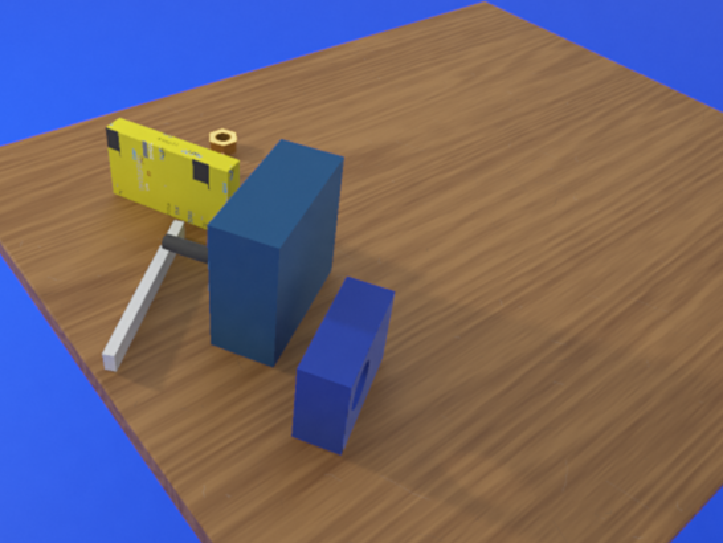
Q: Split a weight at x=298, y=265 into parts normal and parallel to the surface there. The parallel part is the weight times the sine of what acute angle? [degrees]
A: approx. 90 degrees
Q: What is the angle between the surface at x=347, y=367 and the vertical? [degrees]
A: approx. 90 degrees
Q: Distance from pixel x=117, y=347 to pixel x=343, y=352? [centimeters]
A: approx. 20.7 cm
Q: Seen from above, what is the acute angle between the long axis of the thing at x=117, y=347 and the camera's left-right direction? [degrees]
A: approx. 82 degrees
